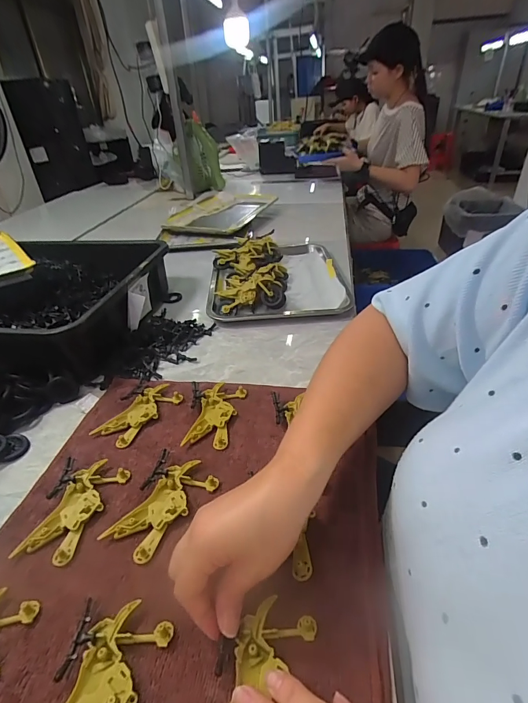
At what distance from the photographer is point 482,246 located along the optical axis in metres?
0.277

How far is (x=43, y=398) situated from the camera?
48.3cm

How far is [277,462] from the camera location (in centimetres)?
28.2

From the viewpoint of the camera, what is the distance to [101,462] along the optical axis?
0.394 m

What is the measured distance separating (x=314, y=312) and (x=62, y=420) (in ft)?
1.361

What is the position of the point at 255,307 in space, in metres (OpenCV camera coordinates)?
(-0.015, -0.078, 0.664)

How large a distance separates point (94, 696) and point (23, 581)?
115 millimetres

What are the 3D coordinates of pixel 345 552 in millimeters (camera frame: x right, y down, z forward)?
(66, 163, 298)

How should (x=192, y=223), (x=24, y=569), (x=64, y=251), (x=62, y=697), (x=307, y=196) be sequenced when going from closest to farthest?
(x=62, y=697)
(x=24, y=569)
(x=64, y=251)
(x=192, y=223)
(x=307, y=196)

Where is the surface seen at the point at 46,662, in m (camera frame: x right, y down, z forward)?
(-0.153, 0.218, 0.259)

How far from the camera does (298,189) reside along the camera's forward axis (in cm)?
177.4

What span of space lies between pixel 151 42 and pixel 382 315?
1.580m

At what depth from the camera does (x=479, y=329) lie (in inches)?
11.00

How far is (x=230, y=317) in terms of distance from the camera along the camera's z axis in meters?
0.640

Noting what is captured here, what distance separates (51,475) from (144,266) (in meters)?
0.375

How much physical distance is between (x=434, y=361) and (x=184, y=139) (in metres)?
1.567

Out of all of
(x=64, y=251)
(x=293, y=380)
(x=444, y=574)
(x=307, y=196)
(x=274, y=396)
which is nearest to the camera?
(x=444, y=574)

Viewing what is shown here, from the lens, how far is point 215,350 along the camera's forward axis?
0.592 m

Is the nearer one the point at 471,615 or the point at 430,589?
the point at 471,615

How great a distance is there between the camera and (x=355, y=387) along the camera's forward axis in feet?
1.066

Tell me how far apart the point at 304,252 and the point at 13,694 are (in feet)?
2.869

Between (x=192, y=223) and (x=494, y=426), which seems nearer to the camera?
(x=494, y=426)

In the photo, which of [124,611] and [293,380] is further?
[293,380]
